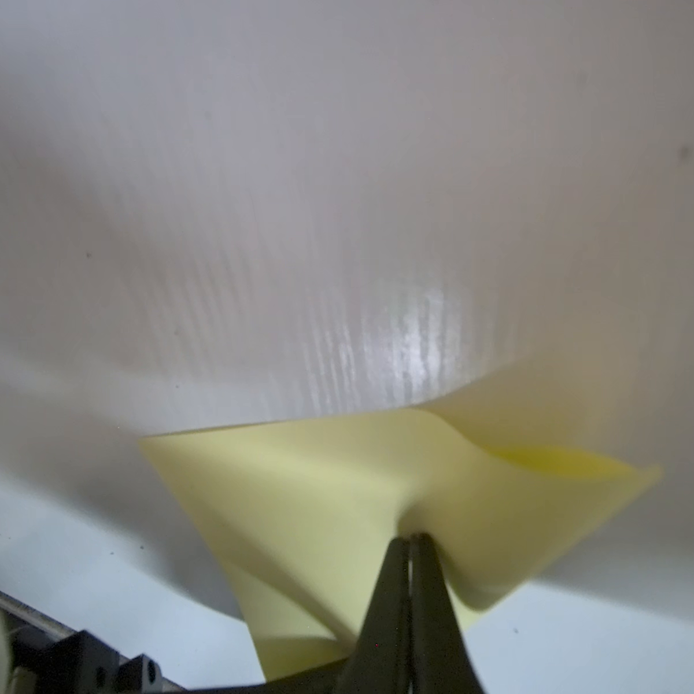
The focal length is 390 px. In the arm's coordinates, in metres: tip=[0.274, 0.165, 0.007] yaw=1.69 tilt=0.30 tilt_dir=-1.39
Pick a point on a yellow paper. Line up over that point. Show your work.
Yellow paper: pixel (322, 480)
Where the gripper would land: (410, 551)
Offset right in the picture ≈ -0.022 m
Offset up in the picture ≈ 0.017 m
Picture right, in the arm's axes = (cos(yaw), sin(yaw)) = (cos(1.69), sin(1.69)) = (-0.119, 0.993)
Picture up, in the arm's axes = (-sin(yaw), cos(yaw)) = (-0.993, -0.119)
Move = offset right · picture right + offset up · picture up = -0.022 · (-0.119, 0.993) + 0.017 · (-0.993, -0.119) = (-0.014, -0.024) m
Target = tip + move = (0.274, 0.165) + (-0.014, -0.024) = (0.260, 0.141) m
Distance to move = √((-0.014)² + (-0.024)²) = 0.028 m
Lined up already (within 0.02 m)? 0.028 ≥ 0.02, so no
